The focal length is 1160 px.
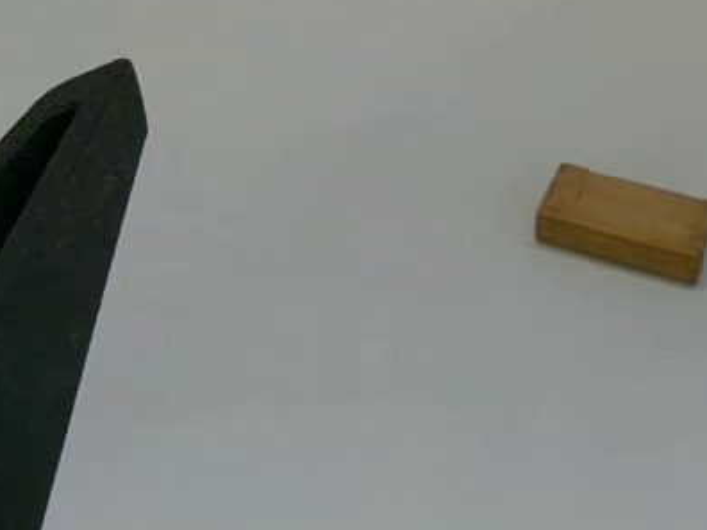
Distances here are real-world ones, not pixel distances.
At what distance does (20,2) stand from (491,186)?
237 mm

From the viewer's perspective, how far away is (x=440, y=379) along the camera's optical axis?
0.351 metres

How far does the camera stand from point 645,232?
0.361 m

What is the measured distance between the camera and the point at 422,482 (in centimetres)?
32.7

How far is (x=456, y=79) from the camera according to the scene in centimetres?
44.9

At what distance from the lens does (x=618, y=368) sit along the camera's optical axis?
1.136ft

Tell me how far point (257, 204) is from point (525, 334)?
109mm

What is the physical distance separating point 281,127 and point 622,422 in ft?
0.580

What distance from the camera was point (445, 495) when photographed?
1.062 feet

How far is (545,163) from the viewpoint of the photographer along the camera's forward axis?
412 mm

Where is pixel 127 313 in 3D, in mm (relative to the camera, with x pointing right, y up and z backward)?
(-70, -14, -381)

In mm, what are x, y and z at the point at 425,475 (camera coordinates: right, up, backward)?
(21, -58, -329)

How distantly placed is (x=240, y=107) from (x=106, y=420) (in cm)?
14.4

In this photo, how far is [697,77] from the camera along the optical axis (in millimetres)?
437

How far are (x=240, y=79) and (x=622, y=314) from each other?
0.186 metres

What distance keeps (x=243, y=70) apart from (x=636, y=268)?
0.601ft

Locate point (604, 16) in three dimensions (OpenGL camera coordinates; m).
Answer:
(0.106, 0.104, -0.469)

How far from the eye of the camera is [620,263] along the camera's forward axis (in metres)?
0.371
